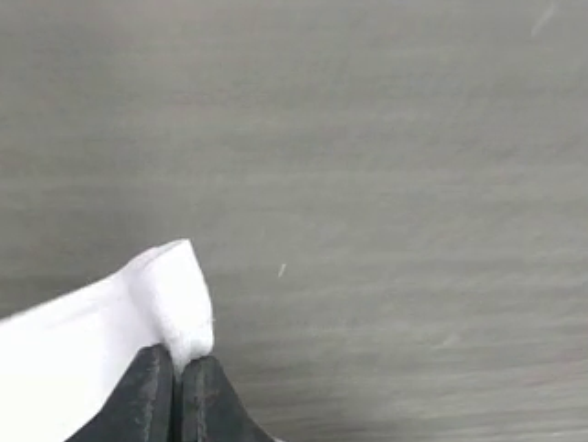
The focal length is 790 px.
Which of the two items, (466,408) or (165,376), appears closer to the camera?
(165,376)

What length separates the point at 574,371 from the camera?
313mm

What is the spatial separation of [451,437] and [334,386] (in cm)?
4.9

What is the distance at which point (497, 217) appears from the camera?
0.308 meters

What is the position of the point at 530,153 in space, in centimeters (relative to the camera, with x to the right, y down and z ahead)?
(8.7, -2.5, 31.2)

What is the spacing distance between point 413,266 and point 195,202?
0.084 metres

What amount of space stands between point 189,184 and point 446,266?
0.327 feet

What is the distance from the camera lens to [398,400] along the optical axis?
294mm

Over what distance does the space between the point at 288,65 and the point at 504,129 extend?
8.5 cm

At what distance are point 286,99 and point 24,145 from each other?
0.094 metres

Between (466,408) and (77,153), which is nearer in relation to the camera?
(77,153)

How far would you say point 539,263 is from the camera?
31.1 cm

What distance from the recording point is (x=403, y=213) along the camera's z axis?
0.978ft

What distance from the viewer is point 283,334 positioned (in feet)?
0.931

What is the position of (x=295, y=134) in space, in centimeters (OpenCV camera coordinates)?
(0.0, -3.0, 28.9)

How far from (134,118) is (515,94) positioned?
14.3 centimetres

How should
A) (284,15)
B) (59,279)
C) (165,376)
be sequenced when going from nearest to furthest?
(165,376)
(59,279)
(284,15)

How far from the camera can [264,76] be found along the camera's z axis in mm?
287

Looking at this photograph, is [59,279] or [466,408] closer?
[59,279]

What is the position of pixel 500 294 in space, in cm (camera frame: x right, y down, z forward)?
(7.6, 2.8, 30.7)

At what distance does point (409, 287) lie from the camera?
0.975 feet

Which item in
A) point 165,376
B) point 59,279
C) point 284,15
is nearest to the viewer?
point 165,376

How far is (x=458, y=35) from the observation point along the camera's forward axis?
30.7 cm
